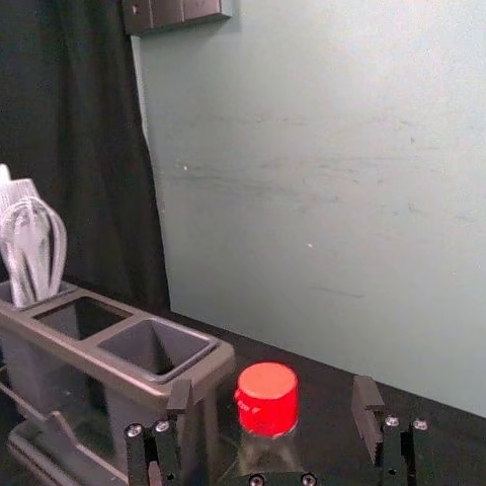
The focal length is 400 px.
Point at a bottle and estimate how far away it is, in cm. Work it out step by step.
Position in the image: (267, 385)
Edge pixels: (239, 419), (297, 416)
Size in pixels = √((297 − 239)² + (419 − 416)²) = 58 px
Actual size ≈ 2.8 cm
Distance from the camera = focal length × actual size / size in pixels = 400 × 2.8 / 58 = 19.3 cm
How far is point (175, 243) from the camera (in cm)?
102.1
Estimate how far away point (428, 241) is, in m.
0.672
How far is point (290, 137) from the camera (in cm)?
76.2
